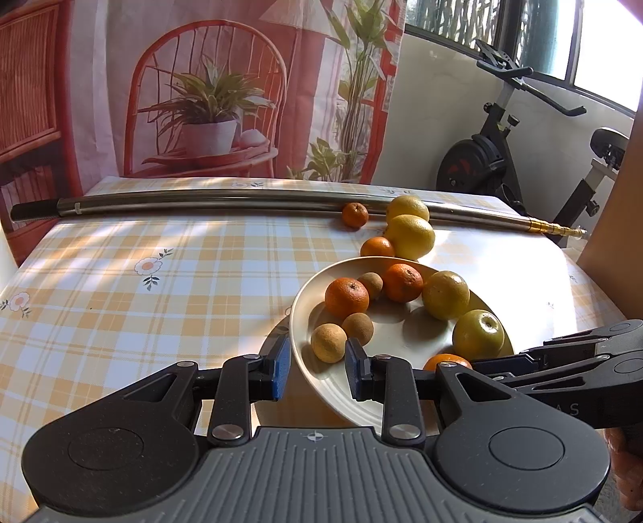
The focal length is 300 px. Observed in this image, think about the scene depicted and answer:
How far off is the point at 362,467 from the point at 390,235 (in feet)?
0.99

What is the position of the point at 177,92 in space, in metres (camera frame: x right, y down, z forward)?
(-0.288, -0.375, 0.497)

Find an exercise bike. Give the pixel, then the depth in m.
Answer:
(502, 161), 0.998 m

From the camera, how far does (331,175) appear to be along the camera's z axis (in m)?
0.98

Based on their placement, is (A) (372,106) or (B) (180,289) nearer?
(B) (180,289)

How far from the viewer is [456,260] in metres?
0.37

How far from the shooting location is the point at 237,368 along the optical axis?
0.09 m

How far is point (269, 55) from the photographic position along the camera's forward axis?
58.0cm

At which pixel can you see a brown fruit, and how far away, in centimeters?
(328, 342), 20.5 centimeters

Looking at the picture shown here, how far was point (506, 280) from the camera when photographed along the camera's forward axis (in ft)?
1.14

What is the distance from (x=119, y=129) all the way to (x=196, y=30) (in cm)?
25.8

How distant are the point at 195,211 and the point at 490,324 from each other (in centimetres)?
37.2

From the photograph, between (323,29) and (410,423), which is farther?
(323,29)

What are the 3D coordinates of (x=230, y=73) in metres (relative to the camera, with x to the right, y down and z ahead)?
(-0.190, -0.447, 0.550)

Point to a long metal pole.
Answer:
(201, 199)

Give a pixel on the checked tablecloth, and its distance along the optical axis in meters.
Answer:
(121, 282), 0.255 meters

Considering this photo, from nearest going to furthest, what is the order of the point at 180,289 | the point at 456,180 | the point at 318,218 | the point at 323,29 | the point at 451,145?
the point at 180,289
the point at 318,218
the point at 323,29
the point at 456,180
the point at 451,145

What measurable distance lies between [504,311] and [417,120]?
136.8 cm

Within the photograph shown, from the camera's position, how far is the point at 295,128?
2.565ft

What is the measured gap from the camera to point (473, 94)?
1.25 metres

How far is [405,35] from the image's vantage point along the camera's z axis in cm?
107.2
